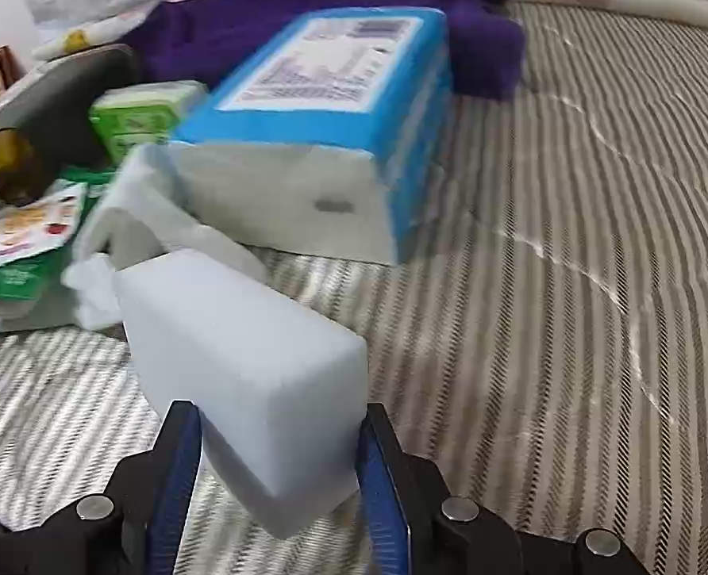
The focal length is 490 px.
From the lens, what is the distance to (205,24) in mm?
452

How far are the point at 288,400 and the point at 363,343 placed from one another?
0.02m

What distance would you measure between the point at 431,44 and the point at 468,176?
2.76 inches

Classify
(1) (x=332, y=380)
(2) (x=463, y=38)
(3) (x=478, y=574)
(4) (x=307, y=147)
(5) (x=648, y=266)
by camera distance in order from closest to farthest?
(3) (x=478, y=574)
(1) (x=332, y=380)
(4) (x=307, y=147)
(5) (x=648, y=266)
(2) (x=463, y=38)

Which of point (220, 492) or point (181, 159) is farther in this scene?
point (181, 159)

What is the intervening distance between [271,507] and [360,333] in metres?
0.08

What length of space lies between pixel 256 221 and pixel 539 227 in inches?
4.76

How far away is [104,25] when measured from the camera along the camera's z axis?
0.51 metres

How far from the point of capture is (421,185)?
21.9 cm

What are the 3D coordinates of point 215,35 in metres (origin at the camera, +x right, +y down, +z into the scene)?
(-0.132, -0.258, 0.435)

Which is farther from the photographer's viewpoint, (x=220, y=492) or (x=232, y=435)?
(x=220, y=492)

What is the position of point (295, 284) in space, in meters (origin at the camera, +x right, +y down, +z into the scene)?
(-0.023, -0.001, 0.196)

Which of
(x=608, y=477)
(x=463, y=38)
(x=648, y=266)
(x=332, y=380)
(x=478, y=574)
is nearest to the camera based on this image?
(x=478, y=574)

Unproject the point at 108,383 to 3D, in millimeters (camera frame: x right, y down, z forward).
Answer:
(-97, 39, 175)

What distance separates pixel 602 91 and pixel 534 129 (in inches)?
3.27

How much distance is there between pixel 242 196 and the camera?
0.19 meters

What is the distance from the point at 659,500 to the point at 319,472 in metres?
0.11

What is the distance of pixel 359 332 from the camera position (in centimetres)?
17.7

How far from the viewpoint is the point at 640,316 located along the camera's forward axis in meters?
0.17

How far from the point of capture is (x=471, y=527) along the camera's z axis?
7.3 cm

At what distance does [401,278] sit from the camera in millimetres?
191

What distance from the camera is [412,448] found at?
0.14 meters

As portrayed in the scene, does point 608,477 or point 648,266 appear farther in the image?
point 648,266
